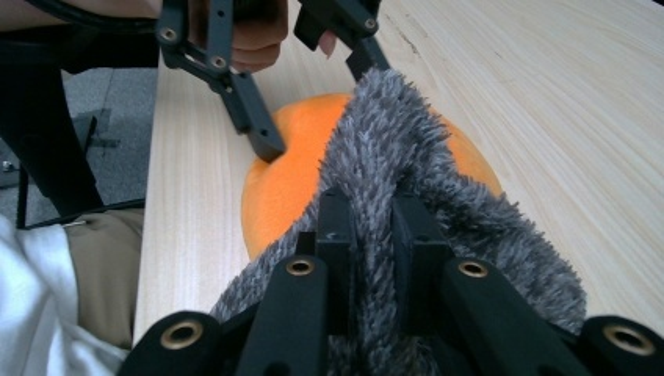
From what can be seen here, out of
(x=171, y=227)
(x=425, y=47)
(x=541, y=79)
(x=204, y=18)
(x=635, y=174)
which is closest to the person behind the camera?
(x=204, y=18)

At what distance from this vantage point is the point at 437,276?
0.229 ft

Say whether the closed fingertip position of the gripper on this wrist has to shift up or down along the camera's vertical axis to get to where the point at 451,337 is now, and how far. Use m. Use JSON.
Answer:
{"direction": "down", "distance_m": 0.019}

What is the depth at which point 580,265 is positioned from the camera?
0.676 feet

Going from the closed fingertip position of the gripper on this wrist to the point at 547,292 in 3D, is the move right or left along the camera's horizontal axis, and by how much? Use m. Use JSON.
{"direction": "right", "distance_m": 0.047}

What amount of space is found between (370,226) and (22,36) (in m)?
0.357

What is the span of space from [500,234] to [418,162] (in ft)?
0.099

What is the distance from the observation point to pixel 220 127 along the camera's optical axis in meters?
0.286

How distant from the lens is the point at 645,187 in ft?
0.800

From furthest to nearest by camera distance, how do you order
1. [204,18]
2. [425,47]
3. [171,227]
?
[425,47]
[171,227]
[204,18]

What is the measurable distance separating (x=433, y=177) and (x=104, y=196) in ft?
4.071

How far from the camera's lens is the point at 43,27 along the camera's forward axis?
0.948ft

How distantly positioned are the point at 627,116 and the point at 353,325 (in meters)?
0.344

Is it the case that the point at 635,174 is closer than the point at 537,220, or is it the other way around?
the point at 537,220

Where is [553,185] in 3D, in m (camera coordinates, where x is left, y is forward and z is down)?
(-0.161, 0.245, -0.003)

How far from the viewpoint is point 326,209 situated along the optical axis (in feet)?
0.275

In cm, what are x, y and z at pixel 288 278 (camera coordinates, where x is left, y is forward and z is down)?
(0.8, 6.3, 1.7)

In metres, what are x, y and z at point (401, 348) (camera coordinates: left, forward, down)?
(-0.016, 0.076, 0.036)

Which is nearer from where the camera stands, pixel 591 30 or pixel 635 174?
pixel 635 174

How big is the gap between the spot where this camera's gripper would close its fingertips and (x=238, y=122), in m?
0.075

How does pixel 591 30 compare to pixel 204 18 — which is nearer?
pixel 204 18

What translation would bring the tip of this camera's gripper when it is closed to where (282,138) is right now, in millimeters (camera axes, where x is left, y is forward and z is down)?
(30, 36, -30)

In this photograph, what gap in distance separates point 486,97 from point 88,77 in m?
1.735

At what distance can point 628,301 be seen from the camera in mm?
193

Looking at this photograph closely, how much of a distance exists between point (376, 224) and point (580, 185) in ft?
0.771

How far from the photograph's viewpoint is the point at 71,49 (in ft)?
0.986

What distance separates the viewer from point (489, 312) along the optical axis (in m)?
0.055
